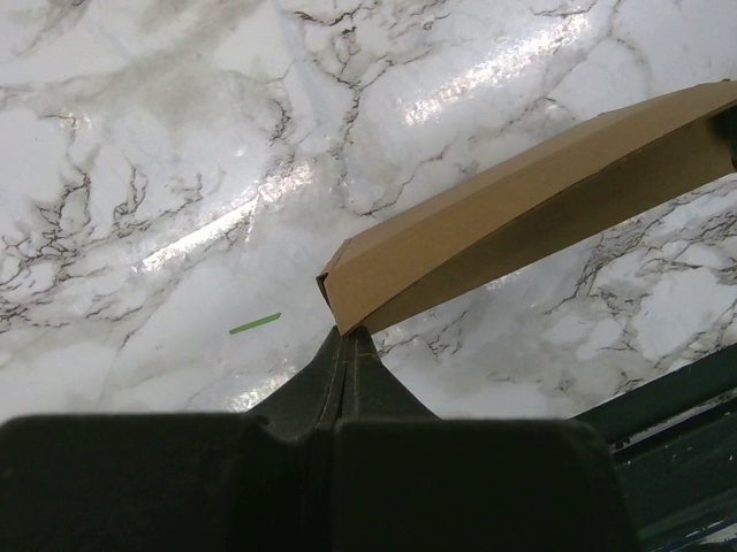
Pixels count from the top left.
Is the spot at (92, 534) set back farther from the camera than the spot at (298, 151)? Answer in JSON.
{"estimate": false}
Is the spot at (413, 47) set back farther from the camera than the spot at (33, 504)? Answer in JSON.
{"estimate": true}
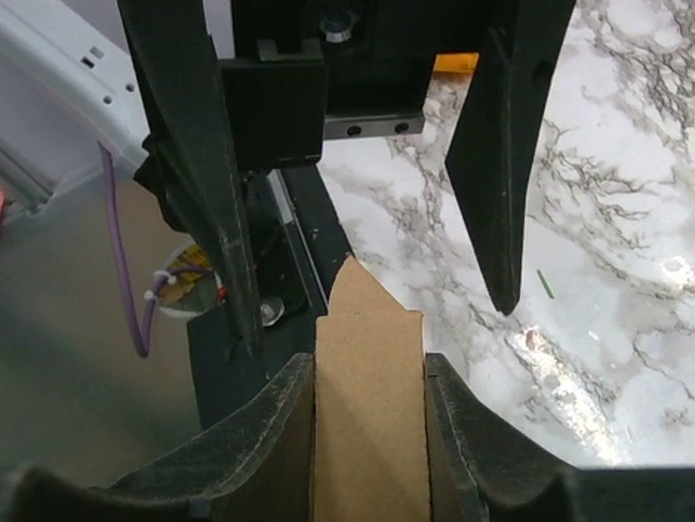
Is the spot at (356, 83) set back farther from the camera than the spot at (409, 404)? Answer in JSON.
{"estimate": true}
Is the spot at (403, 20) set back farther from the camera than the spot at (386, 232)? Answer in JSON.
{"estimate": false}
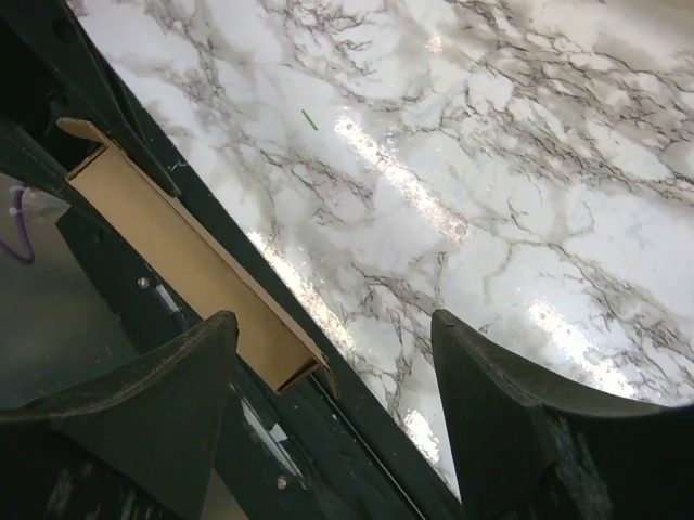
Is the spot at (393, 436) set back farther from the camera than the spot at (251, 198)? Answer in JSON.
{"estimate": false}
Is the spot at (129, 477) set back farther from the camera than the spot at (317, 72)? Answer in JSON.
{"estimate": false}
